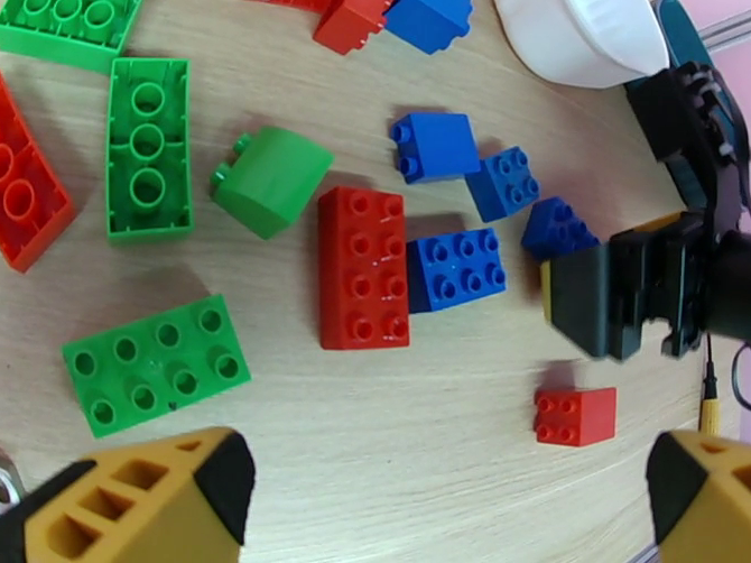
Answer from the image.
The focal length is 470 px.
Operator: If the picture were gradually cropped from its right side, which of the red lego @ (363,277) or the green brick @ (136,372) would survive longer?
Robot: the green brick
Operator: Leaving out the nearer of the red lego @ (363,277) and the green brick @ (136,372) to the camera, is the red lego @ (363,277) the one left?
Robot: yes
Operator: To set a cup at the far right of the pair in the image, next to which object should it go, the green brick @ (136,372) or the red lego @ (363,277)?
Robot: the red lego
